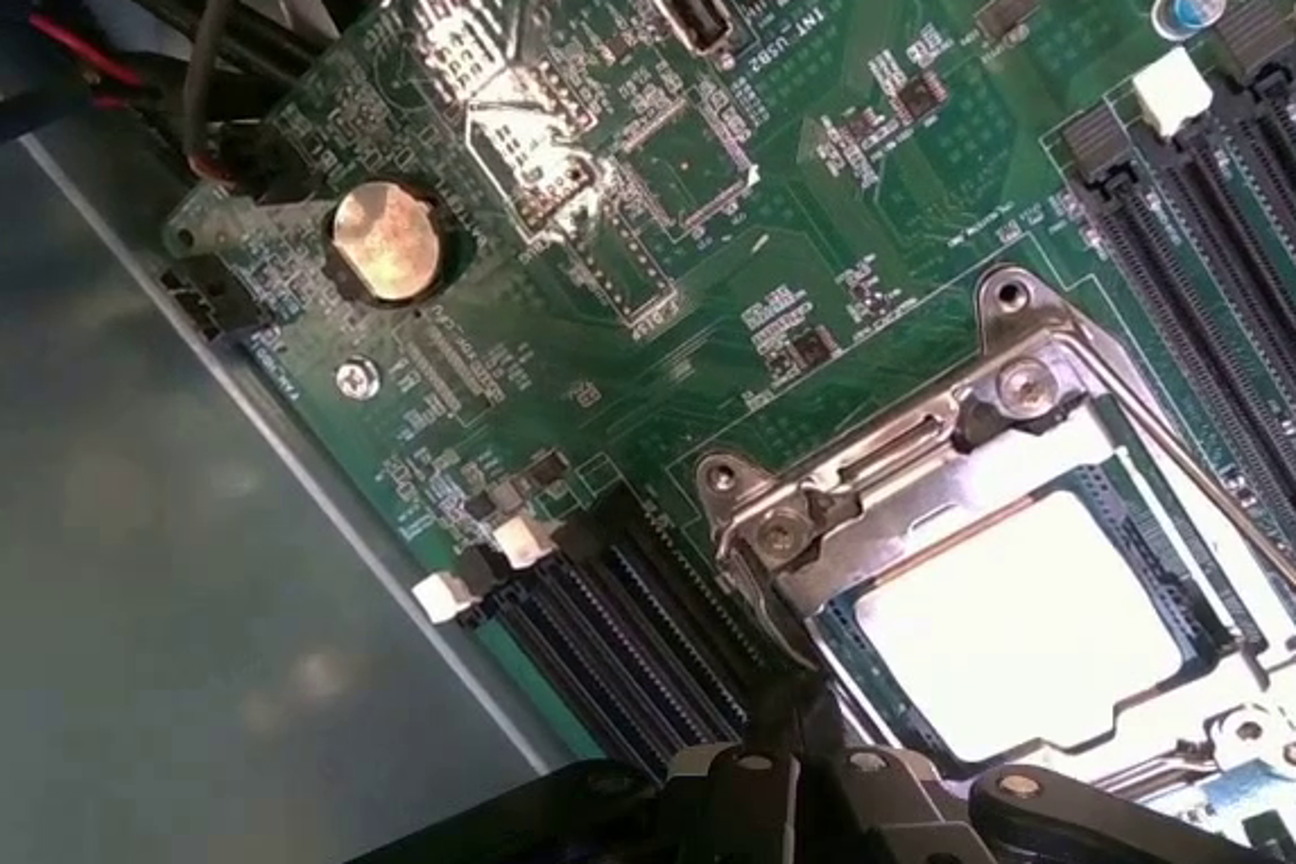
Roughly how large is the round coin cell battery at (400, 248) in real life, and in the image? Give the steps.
Actual size ≈ 2.1 cm
Opposite edges: (355, 186), (431, 290)
Size in pixels = √((431 - 355)² + (290 - 186)²) = 129 px
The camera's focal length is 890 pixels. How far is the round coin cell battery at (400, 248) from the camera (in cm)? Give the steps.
Depth = focal length × actual size / size in pixels = 890 × 2.1 / 129 = 14.5 cm
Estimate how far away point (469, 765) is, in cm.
16.2
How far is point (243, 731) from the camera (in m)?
0.138
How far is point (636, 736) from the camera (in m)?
0.173
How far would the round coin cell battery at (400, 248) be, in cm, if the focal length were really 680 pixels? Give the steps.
Depth = focal length × actual size / size in pixels = 680 × 2.1 / 129 = 11.1 cm
